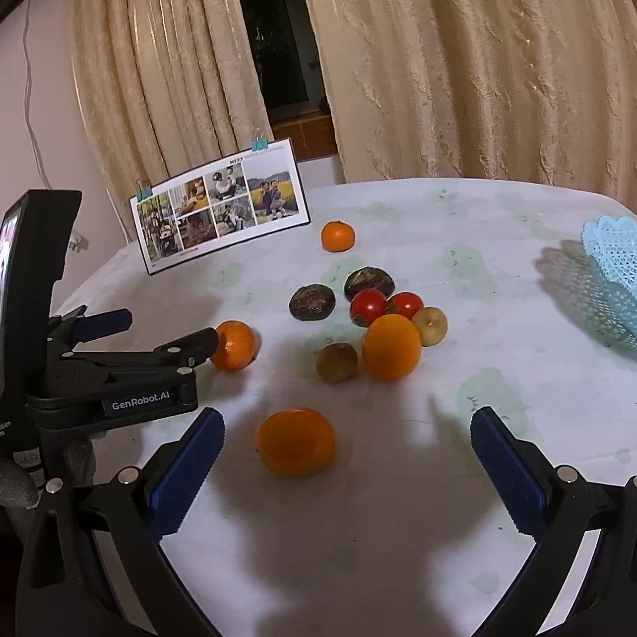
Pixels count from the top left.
**Question:** Determine the physical width of the large orange fruit located at (x=338, y=236).
**Answer:** ~0.039 m

